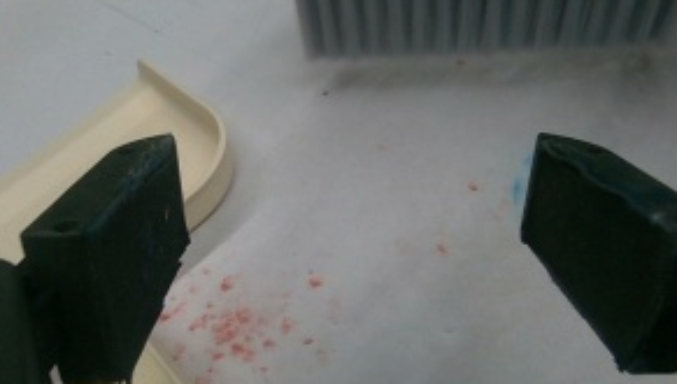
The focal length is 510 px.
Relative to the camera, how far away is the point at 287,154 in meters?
0.22

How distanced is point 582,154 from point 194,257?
0.468 feet

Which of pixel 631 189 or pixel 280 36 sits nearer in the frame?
pixel 631 189

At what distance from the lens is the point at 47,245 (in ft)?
0.24

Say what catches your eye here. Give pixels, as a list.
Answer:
- dustpan [10,226]

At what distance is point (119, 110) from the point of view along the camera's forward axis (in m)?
0.25

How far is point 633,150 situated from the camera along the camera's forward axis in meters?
0.19

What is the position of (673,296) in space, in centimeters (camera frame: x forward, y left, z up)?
(7.4, -4.9, -1.5)

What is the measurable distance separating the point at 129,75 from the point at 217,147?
92mm

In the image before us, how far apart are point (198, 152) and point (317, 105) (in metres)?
0.06

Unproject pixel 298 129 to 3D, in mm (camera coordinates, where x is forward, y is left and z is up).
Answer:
(225, 18, 28)

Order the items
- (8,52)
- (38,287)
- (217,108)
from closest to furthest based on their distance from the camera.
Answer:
(38,287) → (217,108) → (8,52)

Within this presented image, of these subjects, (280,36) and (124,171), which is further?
(280,36)

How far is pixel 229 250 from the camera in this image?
0.19m

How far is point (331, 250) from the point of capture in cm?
18.4

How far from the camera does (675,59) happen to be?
21.5 centimetres

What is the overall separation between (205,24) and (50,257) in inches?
9.47

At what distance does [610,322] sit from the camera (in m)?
0.09
